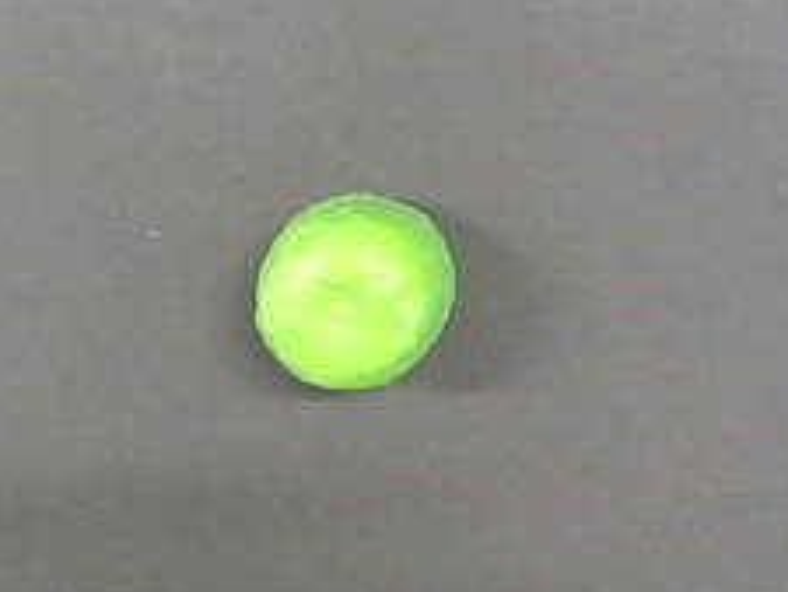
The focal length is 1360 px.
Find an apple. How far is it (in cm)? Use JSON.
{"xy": [355, 292], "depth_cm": 49.3}
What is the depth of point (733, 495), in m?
0.57
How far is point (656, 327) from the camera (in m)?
0.56
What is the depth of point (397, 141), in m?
0.55
